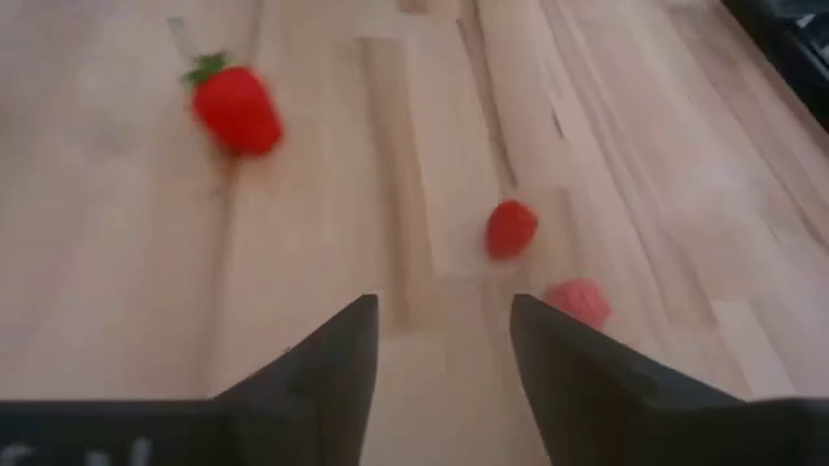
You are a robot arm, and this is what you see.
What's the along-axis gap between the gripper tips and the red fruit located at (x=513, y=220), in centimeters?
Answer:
About 8.6 centimeters.
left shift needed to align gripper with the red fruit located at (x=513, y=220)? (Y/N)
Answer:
N.
